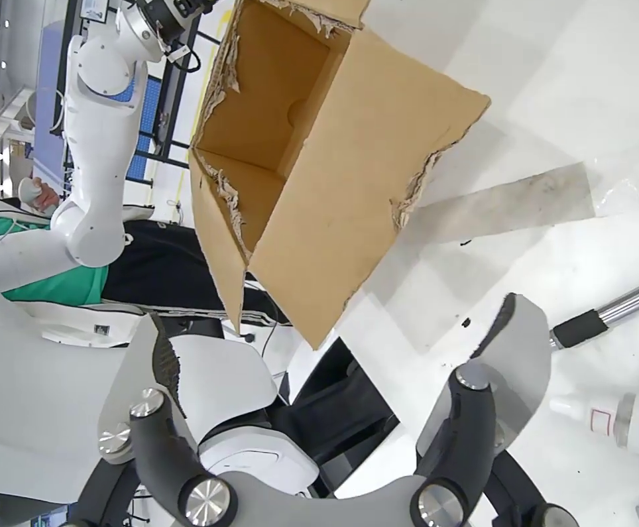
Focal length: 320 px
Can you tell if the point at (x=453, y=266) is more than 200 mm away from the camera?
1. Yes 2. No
1. Yes
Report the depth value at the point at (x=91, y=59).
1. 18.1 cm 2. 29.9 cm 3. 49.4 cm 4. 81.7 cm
3. 49.4 cm
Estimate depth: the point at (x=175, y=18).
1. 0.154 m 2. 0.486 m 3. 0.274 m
2. 0.486 m
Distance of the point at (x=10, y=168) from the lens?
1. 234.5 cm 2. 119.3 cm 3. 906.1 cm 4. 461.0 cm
4. 461.0 cm
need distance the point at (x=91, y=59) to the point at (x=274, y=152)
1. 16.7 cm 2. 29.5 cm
2. 29.5 cm
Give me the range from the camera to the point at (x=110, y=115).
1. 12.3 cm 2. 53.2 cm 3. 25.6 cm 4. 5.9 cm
2. 53.2 cm
